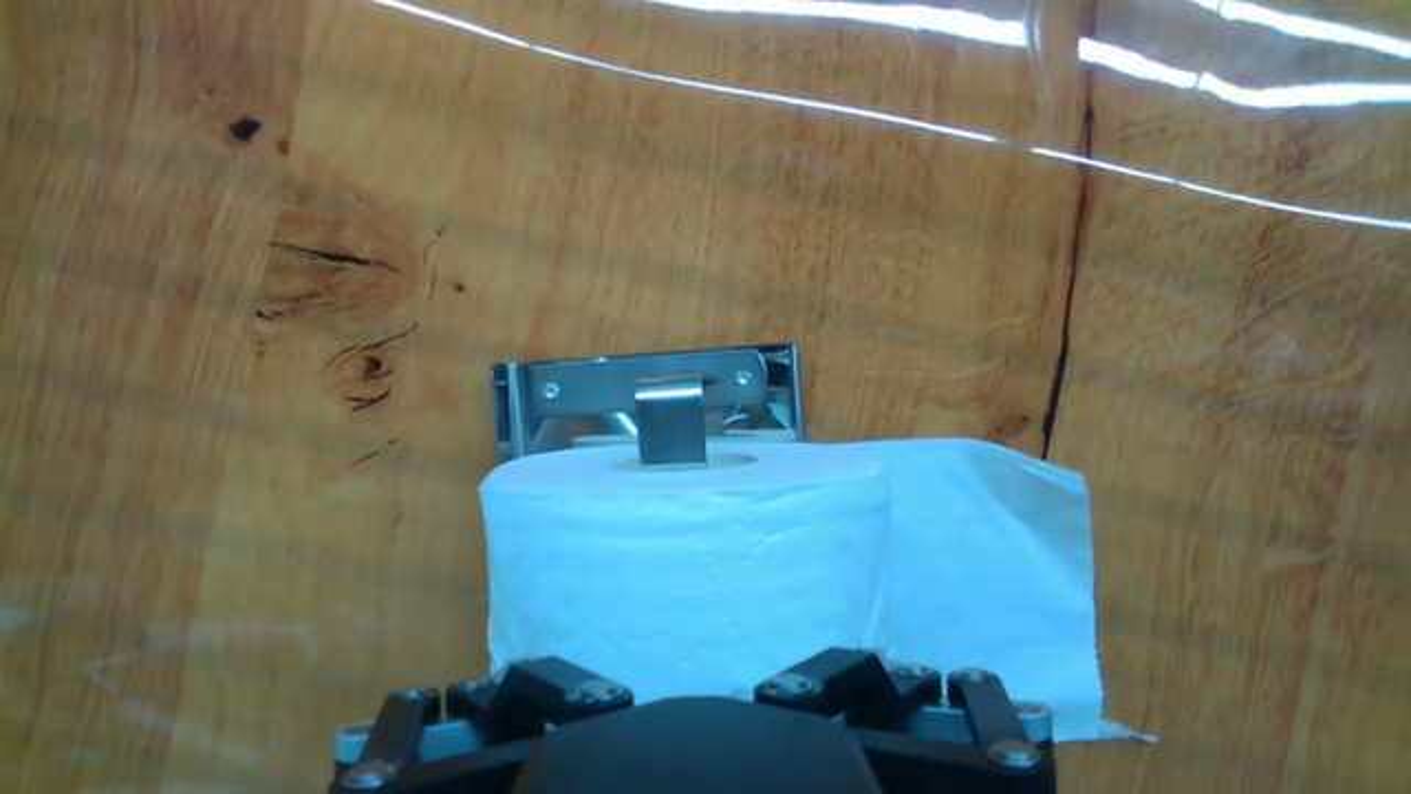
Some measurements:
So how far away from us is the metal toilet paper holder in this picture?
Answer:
About 10.3 inches
